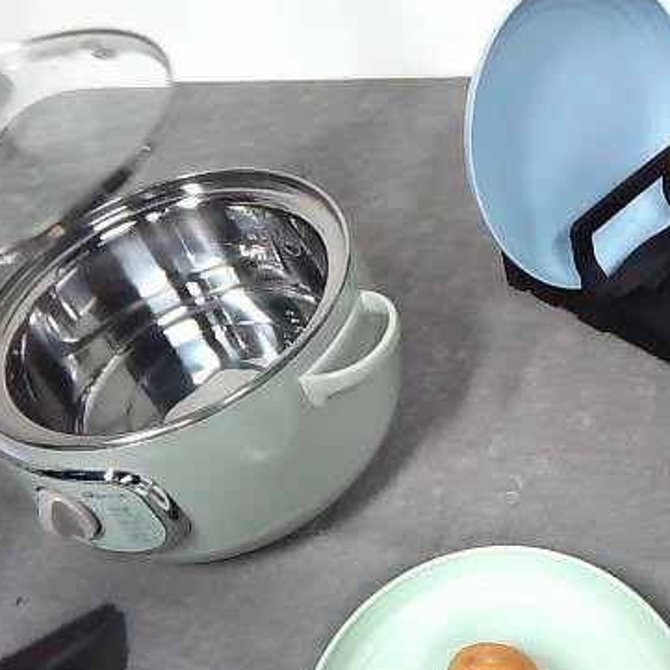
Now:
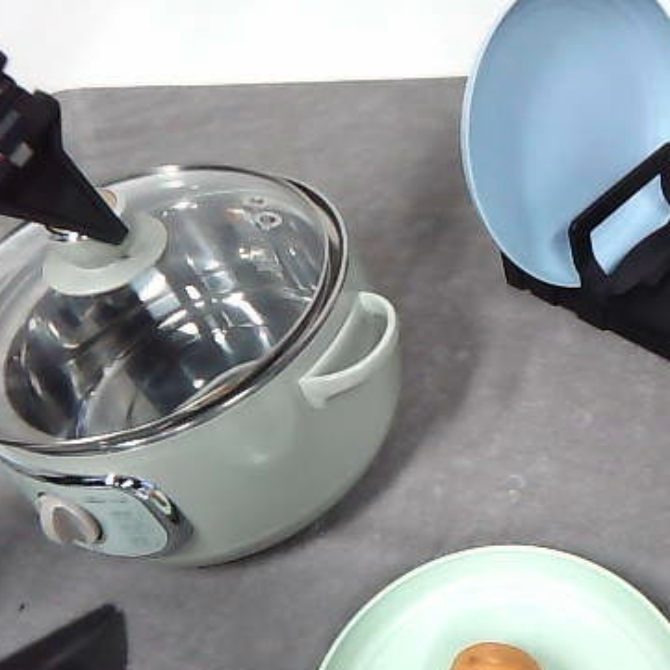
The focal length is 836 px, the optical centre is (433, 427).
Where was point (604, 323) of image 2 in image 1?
[604, 325]
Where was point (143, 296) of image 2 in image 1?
[144, 291]
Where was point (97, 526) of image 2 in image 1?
[96, 521]
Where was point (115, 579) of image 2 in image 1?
[113, 575]
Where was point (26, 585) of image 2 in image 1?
[24, 580]
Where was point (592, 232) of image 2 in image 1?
[594, 234]
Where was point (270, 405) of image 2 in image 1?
[270, 403]
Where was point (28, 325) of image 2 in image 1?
[29, 320]
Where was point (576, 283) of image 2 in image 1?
[577, 284]
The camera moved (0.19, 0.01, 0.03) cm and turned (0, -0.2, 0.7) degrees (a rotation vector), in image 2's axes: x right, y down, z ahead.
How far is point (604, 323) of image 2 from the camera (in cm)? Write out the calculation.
In image 1: (604, 325)
Lens distortion: small
Without the rotation = (604, 325) rotated by (0, 0.2, -0.7) degrees = (606, 323)
Disparity in x = 606 - 604 = 2 px, too small to triangulate
Depth ≈ 58.5 cm
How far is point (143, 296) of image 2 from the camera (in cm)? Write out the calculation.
In image 1: (144, 291)
Lens distortion: small
Without the rotation = (144, 291) rotated by (0, 0.2, -0.7) degrees = (146, 295)
Disparity in x = 146 - 143 = 3 px, too small to triangulate
Depth ≈ 57.6 cm
